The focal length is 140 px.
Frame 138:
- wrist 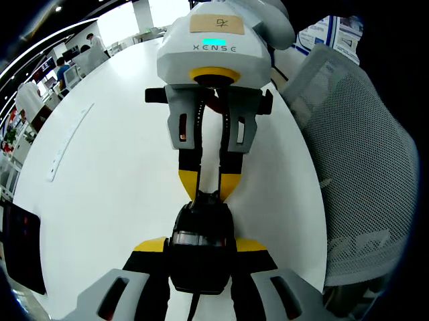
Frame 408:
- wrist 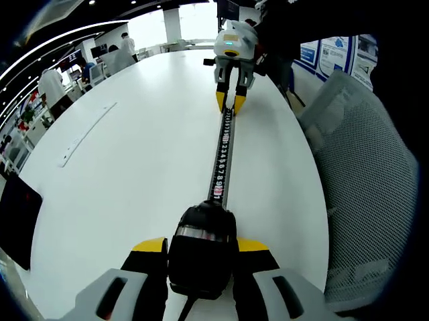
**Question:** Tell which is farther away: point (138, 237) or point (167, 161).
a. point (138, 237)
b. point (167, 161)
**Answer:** b

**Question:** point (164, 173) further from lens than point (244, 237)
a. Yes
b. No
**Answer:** a

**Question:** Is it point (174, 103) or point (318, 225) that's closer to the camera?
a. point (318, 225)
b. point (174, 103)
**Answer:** a

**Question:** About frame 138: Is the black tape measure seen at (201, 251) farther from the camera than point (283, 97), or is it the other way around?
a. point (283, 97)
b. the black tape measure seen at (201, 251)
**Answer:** a

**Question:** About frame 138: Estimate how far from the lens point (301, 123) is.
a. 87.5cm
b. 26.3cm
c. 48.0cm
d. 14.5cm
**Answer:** b

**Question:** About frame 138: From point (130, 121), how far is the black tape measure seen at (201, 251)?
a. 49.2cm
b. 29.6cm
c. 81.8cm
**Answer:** b

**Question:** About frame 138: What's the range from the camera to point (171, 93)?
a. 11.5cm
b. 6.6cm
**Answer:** a

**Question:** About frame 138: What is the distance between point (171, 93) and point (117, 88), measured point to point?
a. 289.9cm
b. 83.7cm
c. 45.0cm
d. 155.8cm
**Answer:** c

